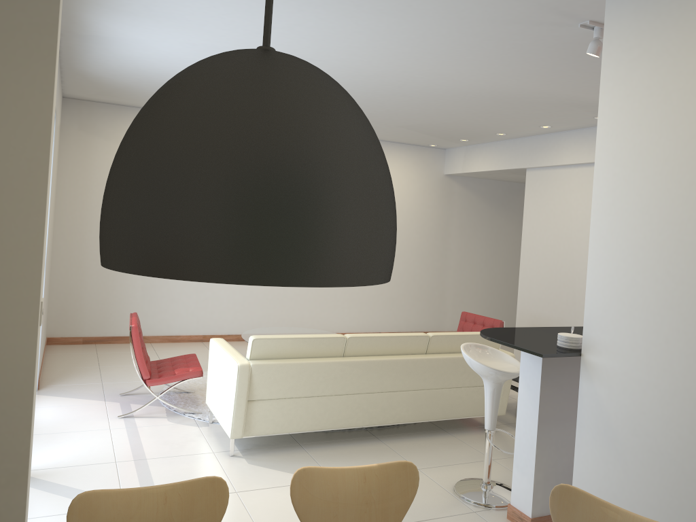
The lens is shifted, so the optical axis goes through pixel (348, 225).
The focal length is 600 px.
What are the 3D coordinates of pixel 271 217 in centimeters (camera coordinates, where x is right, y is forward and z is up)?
(-12, 97, 1)

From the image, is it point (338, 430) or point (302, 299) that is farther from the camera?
point (302, 299)

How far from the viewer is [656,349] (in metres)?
2.80

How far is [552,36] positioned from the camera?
413 cm

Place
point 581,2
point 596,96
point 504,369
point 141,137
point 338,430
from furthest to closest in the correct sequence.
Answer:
point 596,96, point 338,430, point 504,369, point 581,2, point 141,137

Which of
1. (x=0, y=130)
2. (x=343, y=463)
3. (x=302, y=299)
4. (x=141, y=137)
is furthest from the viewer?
(x=302, y=299)

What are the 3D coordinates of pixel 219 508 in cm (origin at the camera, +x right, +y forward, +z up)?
(-45, 209, -98)

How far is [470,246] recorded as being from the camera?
1045cm

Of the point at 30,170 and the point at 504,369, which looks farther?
the point at 504,369

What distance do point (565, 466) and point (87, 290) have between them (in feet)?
20.9

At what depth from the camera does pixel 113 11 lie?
4.23 metres

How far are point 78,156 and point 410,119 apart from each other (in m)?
4.32

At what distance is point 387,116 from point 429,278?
3525 mm

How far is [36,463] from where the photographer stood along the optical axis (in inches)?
165

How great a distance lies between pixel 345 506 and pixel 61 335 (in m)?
6.65

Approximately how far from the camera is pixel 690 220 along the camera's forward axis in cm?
269

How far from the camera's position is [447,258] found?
10.3m

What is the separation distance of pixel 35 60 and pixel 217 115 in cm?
184

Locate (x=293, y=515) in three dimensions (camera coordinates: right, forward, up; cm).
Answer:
(-34, 370, -179)

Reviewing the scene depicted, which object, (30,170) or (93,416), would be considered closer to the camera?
(30,170)

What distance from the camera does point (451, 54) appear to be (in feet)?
15.4

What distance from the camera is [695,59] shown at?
272cm

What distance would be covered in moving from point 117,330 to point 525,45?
636cm
